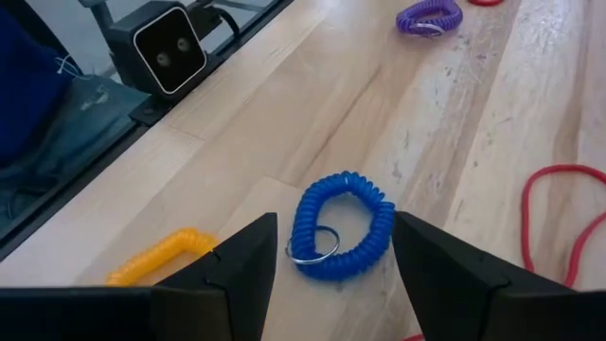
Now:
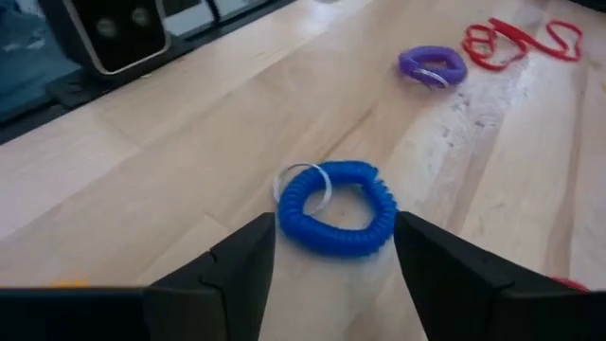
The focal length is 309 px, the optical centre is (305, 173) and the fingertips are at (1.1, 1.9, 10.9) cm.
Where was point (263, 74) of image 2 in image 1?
[282, 65]
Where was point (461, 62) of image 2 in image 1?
[456, 7]
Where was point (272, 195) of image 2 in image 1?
[309, 151]
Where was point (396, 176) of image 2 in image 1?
[409, 117]
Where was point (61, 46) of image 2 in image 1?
[134, 84]
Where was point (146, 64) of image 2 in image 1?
[193, 81]
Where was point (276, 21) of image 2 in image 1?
[283, 20]
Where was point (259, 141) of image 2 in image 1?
[291, 115]
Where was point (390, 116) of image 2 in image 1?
[397, 70]
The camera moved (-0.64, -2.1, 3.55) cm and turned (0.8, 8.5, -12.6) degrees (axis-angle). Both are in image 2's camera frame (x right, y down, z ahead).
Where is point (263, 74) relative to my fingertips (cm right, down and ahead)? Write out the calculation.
Match in image 1: (282, 65)
Lens distortion: small
With the camera's turn undone = (282, 65) rotated by (-0.8, -8.5, 12.6) degrees = (260, 61)
Disparity in y = 61 - 74 = -13 px
Pixels from centre = 61 - 173 = -112 px
Depth = (focal length * move down - pixels from centre * move ahead) / disparity = (309 * (-2.1) - (-112) * 3.55) / (-13) = (-648.9 - (-397.6)) / (-13) = -251.3 / (-13) = 19.3 cm
Right of the camera = (x - centre x) * depth / focal length = (263 - 305) * 19.3 / 309 = -2.6 cm
Down from the camera = (y - centre y) * depth / focal length = (74 - 173) * 19.3 / 309 = -6.2 cm
From the fingertips = (right, down, depth) - fingertips = (-2.6, -6.2, 19.3) - (1.1, 1.9, 10.9) = (-3.7, -8.1, 8.4) cm
If I closed now, would that point be between the fingertips? no
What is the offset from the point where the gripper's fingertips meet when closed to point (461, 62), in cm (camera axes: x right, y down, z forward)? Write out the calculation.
Match in image 1: (456, 7)
Lens distortion: small
With the camera's turn undone = (456, 7) rotated by (-0.8, -8.5, 12.6) degrees = (431, 52)
Disparity in x = 431 - 461 = -30 px
Pixels from centre = 431 - 305 = 126 px
Depth = (focal length * move right - pixels from centre * move ahead) / disparity = (309 * (-0.64) - 126 * 3.55) / (-30) = (-197.76 - 447.3) / (-30) = -645.06 / (-30) = 21.5 cm
Right of the camera = (x - centre x) * depth / focal length = (461 - 305) * 21.5 / 309 = 10.9 cm
Down from the camera = (y - centre y) * depth / focal length = (62 - 173) * 21.5 / 309 = -7.7 cm
From the fingertips = (right, down, depth) - fingertips = (10.9, -7.7, 21.5) - (1.1, 1.9, 10.9) = (9.8, -9.6, 10.6) cm
If I closed now, would that point be between the fingertips? no
